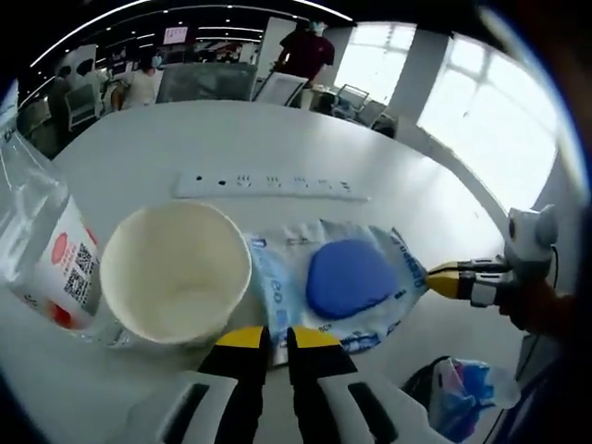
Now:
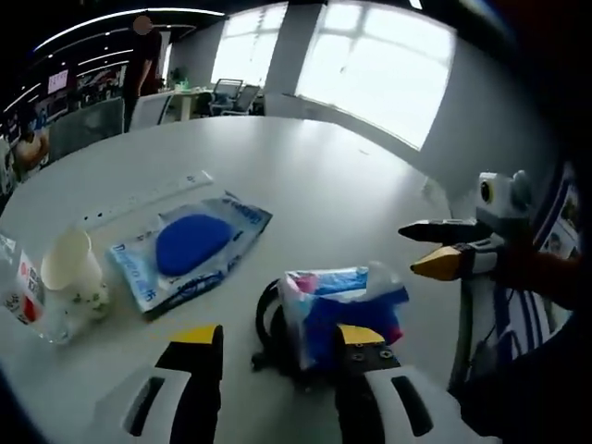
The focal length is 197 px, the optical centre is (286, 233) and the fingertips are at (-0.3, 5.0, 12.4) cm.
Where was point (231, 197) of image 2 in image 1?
[399, 238]
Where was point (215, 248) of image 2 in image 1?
[377, 299]
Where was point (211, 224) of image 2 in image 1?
[379, 264]
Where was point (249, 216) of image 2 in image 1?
[413, 274]
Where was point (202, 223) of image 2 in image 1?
[370, 258]
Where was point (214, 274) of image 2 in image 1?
[369, 335]
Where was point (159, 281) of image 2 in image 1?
[304, 321]
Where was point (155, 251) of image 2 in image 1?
[308, 271]
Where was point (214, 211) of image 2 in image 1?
[382, 248]
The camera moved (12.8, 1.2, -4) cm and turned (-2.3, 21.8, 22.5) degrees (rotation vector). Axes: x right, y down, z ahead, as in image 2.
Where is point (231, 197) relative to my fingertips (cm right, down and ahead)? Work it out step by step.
In image 1: (399, 238)
Lens distortion: too large to triangulate
Estimated depth ≈ 31.2 cm
Right of the camera ≈ -9.1 cm
Down from the camera ≈ -6.0 cm
From the fingertips = (right, down, depth) - fingertips = (-9.1, -6.0, 31.2) - (-0.3, 5.0, 12.4) = (-8.8, -11.0, 18.8) cm
Is that point where the fingertips would close? no
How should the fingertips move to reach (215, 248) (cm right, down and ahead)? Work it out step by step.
In image 1: (377, 299)
Lens distortion: too large to triangulate
Estimated depth ≈ 23.3 cm
Right of the camera ≈ -8.9 cm
Down from the camera ≈ 1.8 cm
From the fingertips = (right, down, depth) - fingertips = (-8.9, 1.8, 23.3) - (-0.3, 5.0, 12.4) = (-8.6, -3.2, 10.9) cm
Is that point where the fingertips would close? no
